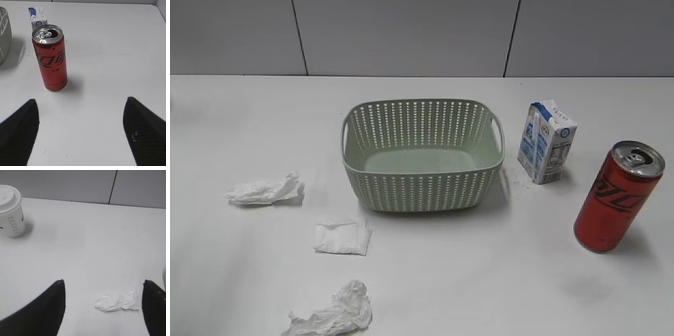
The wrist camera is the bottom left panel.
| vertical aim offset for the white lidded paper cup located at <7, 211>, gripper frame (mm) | 19 up |
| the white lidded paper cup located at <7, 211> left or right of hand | left |
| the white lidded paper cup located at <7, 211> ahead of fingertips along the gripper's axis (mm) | 266 |
